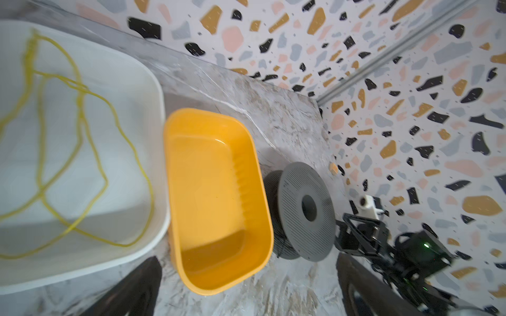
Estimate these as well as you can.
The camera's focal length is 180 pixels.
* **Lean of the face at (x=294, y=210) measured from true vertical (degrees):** 88 deg
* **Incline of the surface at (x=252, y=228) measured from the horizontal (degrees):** 79 deg
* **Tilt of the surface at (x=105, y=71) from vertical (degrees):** 6 deg
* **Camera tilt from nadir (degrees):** 45 deg
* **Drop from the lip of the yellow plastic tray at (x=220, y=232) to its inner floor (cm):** 6.4 cm
